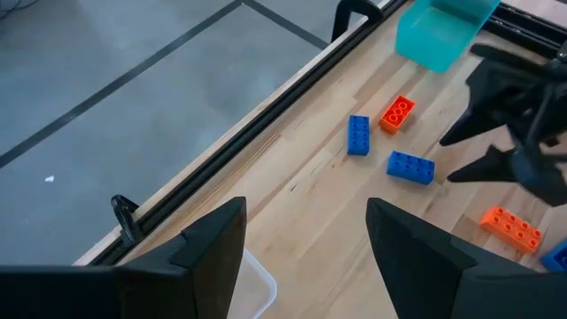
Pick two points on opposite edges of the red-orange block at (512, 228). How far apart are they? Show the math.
Actual size ≈ 3.6 cm
Opposite edges: (505, 240), (519, 218)
Size in pixels = sqrt((519 - 505)^2 + (240 - 218)^2) = 26 px
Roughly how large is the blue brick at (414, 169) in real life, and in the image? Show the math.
Actual size ≈ 6.5 cm
Opposite edges: (389, 162), (433, 174)
Size in pixels = sqrt((433 - 389)^2 + (174 - 162)^2) = 46 px
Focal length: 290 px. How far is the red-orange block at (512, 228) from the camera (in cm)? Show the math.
Depth = focal length * actual size / size in pixels = 290 * 3.6 / 26 = 40.2 cm
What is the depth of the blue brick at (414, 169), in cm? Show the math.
Depth = focal length * actual size / size in pixels = 290 * 6.5 / 46 = 41.0 cm
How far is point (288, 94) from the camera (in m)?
0.51
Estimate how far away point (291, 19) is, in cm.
195.0
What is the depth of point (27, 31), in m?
1.99
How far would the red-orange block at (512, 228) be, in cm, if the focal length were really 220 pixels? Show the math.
Depth = focal length * actual size / size in pixels = 220 * 3.6 / 26 = 30.5 cm
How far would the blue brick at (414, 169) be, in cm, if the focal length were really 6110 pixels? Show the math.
Depth = focal length * actual size / size in pixels = 6110 * 6.5 / 46 = 863.4 cm
